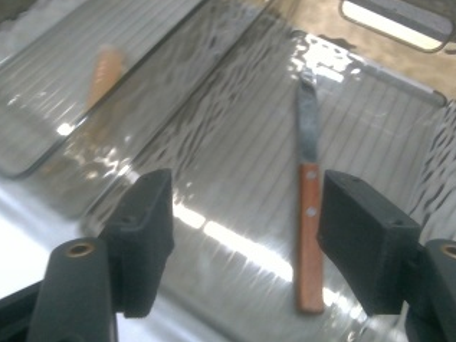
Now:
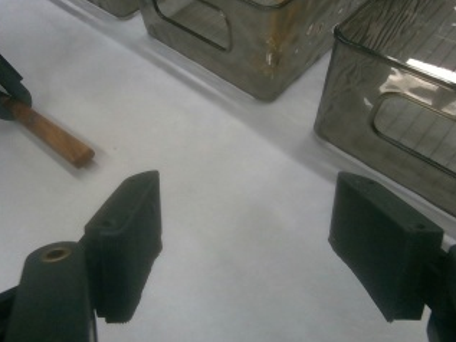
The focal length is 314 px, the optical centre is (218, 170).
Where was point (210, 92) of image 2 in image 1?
[9, 212]
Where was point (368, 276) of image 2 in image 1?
on the gripper
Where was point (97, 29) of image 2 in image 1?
out of view
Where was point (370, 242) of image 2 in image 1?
on the gripper
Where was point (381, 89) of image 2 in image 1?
hidden
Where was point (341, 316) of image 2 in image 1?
out of view
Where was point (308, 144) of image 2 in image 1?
hidden
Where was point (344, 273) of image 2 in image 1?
out of view
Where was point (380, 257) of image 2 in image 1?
on the gripper
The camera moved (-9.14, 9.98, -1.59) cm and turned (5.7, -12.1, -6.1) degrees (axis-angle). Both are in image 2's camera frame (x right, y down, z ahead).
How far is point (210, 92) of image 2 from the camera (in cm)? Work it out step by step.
Match in image 1: (9, 212)
Lens distortion: small
Corrected for the turn = (9, 212) rotated by (-5.7, 12.1, 6.1) degrees = (87, 221)
Shift in y = 221 - 92 = 129 px
Pixels from centre = 221 - 170 = 51 px
Depth = (focal length * move down - pixels from centre * move ahead) / shift = (314 * 9.98 - 51 * (-1.59)) / 129 = (3133.72 - (-81.09)) / 129 = 3214.81 / 129 = 24.9 cm
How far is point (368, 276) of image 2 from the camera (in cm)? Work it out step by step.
Match in image 1: it moves with the camera, so can't triangulate
Estimated depth ~ 8.1 cm
